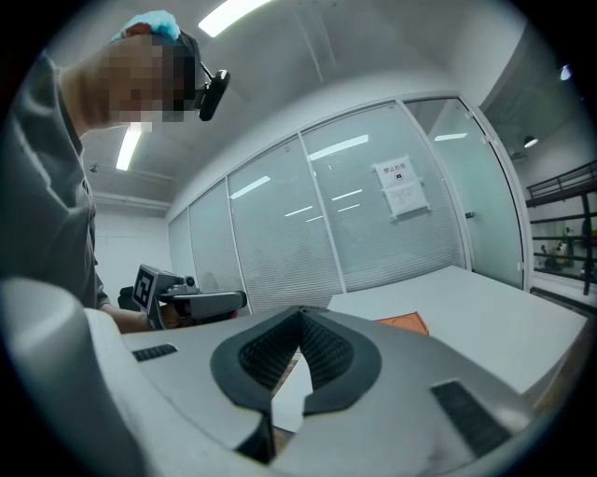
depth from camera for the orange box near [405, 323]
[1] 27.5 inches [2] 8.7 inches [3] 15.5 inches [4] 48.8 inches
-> 3
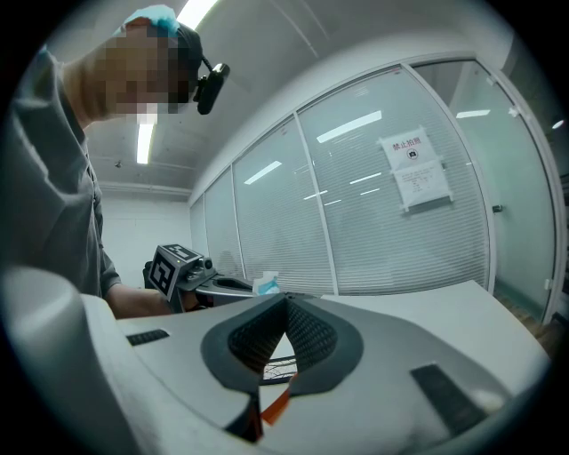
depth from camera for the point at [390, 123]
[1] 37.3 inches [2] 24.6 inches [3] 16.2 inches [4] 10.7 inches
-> 2
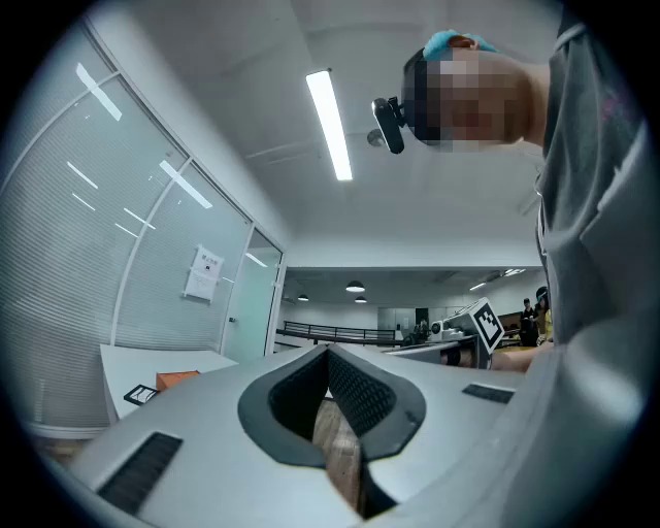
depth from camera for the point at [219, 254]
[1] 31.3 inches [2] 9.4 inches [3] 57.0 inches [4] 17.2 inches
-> 3
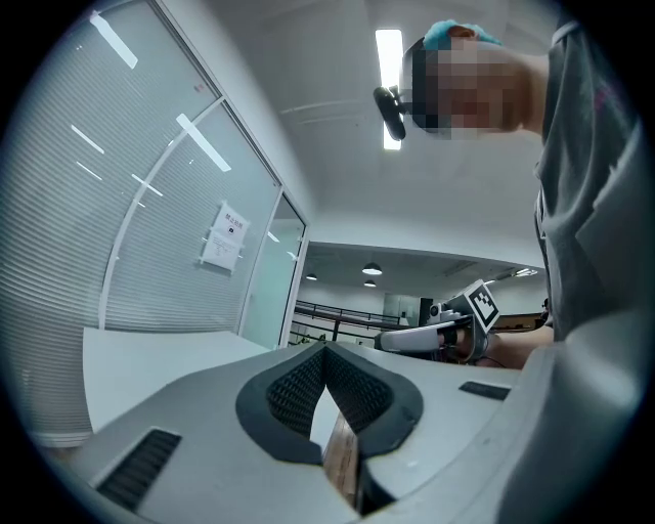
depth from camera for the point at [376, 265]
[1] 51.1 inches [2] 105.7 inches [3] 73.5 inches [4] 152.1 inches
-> 4
